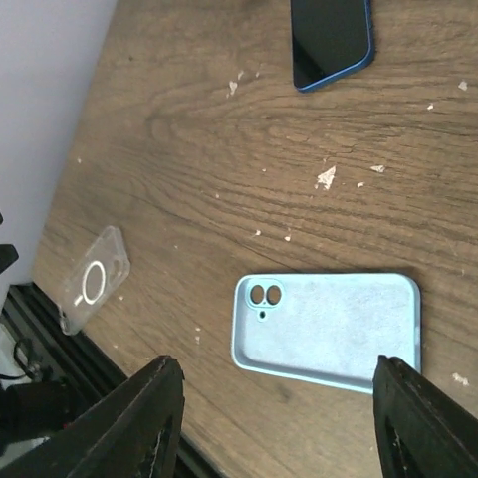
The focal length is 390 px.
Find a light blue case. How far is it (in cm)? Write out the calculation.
Position in the image: (332, 323)
Opposite edges: (325, 274), (326, 385)
Size in the image = √((326 - 325)² + (385 - 274)²) = 111 px
True size ≈ 7.7 cm
Distance = focal length · true size / size in the image = 390 · 7.7 / 111 = 27.1 cm
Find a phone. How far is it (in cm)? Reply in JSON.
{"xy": [332, 32], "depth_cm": 31.9}
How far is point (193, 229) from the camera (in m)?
0.40
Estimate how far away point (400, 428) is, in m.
0.08
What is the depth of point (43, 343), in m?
0.54
